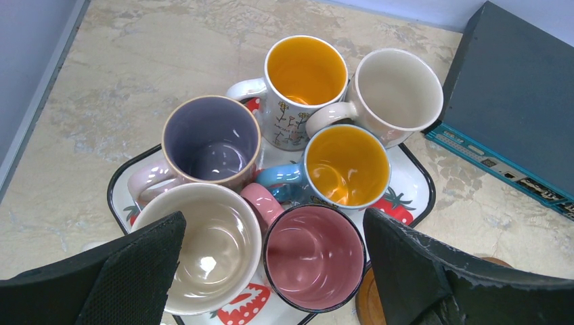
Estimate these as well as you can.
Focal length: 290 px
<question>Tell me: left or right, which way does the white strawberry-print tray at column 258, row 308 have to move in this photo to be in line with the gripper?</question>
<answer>right</answer>
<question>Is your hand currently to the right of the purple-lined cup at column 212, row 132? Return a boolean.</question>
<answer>true</answer>
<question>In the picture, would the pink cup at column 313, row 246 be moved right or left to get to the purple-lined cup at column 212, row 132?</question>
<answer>left</answer>
